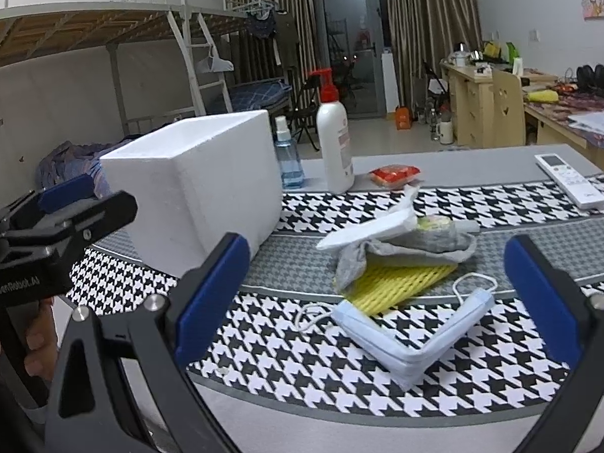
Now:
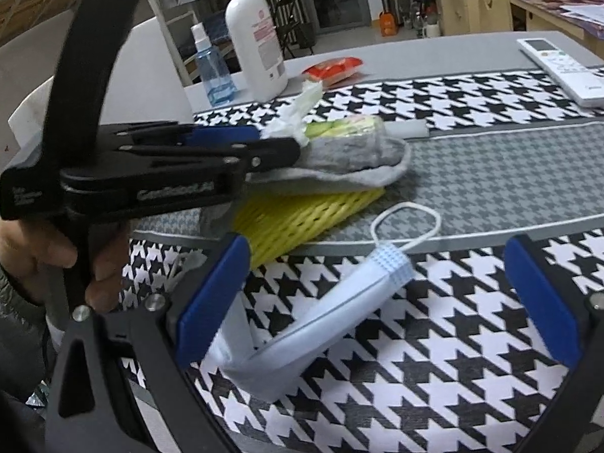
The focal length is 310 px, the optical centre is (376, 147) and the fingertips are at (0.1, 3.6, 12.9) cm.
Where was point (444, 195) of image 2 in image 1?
[495, 269]
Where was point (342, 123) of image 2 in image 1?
[424, 220]
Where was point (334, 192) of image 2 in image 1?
[430, 265]
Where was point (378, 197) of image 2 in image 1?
[454, 270]
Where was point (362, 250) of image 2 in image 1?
[448, 300]
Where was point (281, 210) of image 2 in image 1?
[395, 276]
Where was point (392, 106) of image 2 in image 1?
[448, 209]
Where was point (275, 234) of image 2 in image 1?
[394, 291]
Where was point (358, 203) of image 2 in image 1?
[444, 273]
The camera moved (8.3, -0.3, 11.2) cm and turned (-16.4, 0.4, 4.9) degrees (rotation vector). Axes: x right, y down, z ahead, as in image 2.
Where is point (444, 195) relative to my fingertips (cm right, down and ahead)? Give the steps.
Match in image 1: (495, 269)
Lens distortion: too large to triangulate
Estimated depth ≈ 20.3 cm
Right of the camera ≈ 4.6 cm
Down from the camera ≈ 3.2 cm
Offset = (right, down, depth) - fingertips = (4.6, 3.2, 20.3) - (0.1, 3.6, 12.9) = (4.5, -0.4, 7.4) cm
Between the fingers? no
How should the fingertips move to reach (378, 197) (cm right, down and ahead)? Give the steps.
Match in image 1: (454, 270)
Lens distortion: too large to triangulate
Estimated depth ≈ 21.2 cm
Right of the camera = (x - centre x) * depth / focal length = (378 - 376) * 21.2 / 310 = 0.1 cm
Down from the camera = (y - centre y) * depth / focal length = (197 - 147) * 21.2 / 310 = 3.4 cm
Offset = (right, down, depth) - fingertips = (0.1, 3.4, 21.2) - (0.1, 3.6, 12.9) = (0.0, -0.2, 8.3) cm
Between the fingers? no
